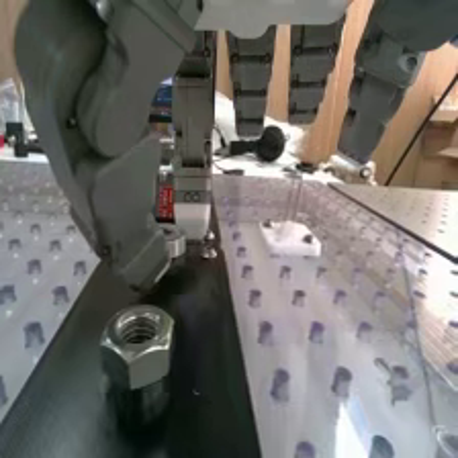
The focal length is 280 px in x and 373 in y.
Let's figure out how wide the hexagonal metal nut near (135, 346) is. Around 0.7 in across.
